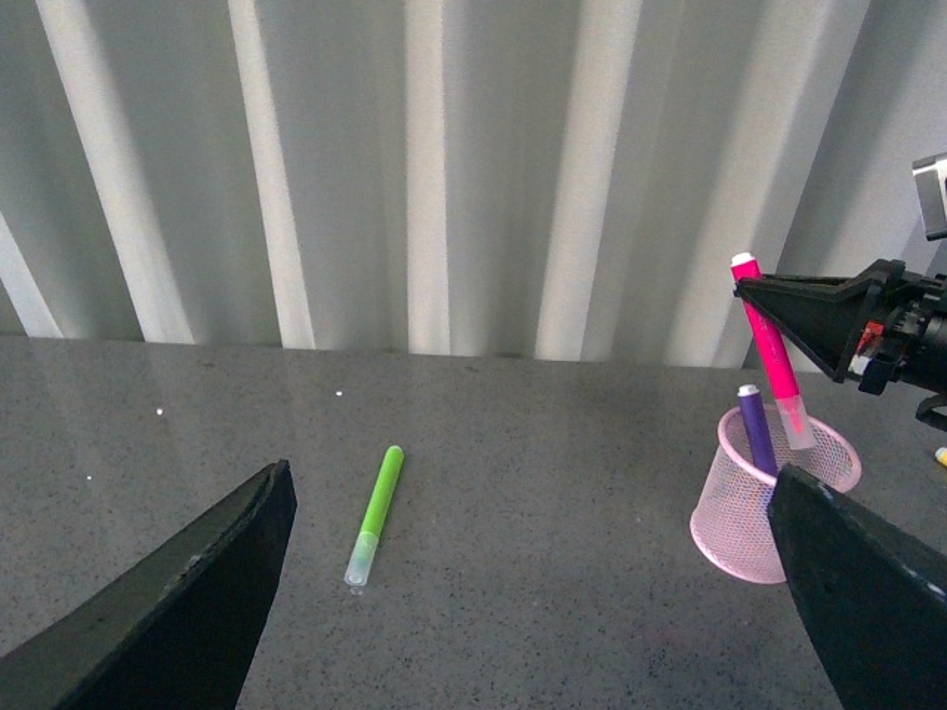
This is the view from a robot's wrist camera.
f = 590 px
the purple pen at (750, 403) L/R of the fingertips = Right.
the lime-green marker at (363, 553) L/R of the fingertips = Left.
the pink pen at (745, 266) L/R of the fingertips = Right.
the lime-green marker at (363, 553) forward separation from the gripper tips along the gripper's pointing direction = 21.3 cm.
camera-to-pink pen at (745, 266) distance = 34.2 cm.
wrist cam up-down from the gripper's centerline to the lime-green marker at (363, 553) = 25.1 cm down.
